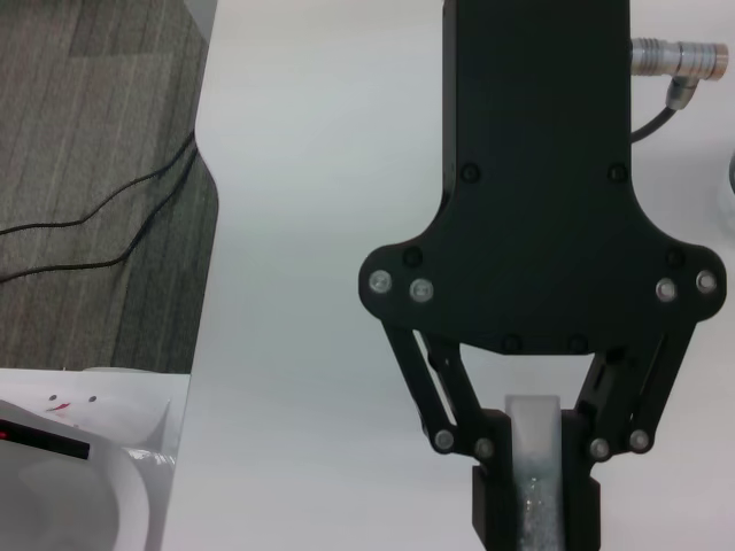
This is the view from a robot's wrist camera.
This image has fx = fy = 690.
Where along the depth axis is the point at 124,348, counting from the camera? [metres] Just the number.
1.371
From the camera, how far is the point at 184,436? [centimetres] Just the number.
36.6
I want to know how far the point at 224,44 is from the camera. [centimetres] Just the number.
45.9
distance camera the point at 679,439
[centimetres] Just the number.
32.6
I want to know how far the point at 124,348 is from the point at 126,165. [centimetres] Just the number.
42.0
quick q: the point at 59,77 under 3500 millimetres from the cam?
yes
